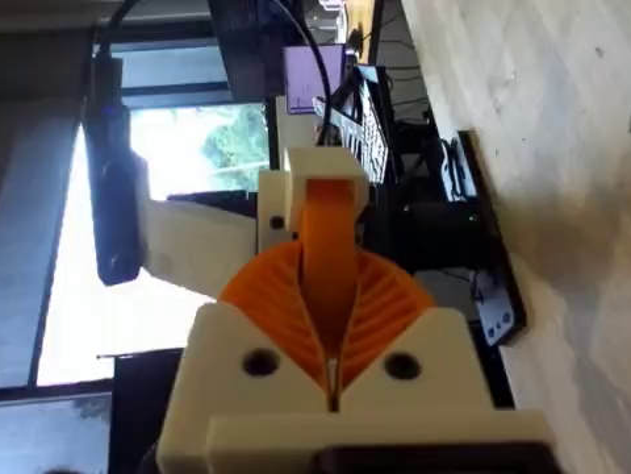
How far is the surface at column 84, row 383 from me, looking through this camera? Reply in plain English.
About 215 centimetres.
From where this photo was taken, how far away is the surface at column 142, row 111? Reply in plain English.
I'd say 305 centimetres.
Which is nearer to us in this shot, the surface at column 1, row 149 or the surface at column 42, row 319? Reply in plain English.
the surface at column 42, row 319
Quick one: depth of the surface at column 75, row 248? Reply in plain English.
Somewhere near 251 centimetres.
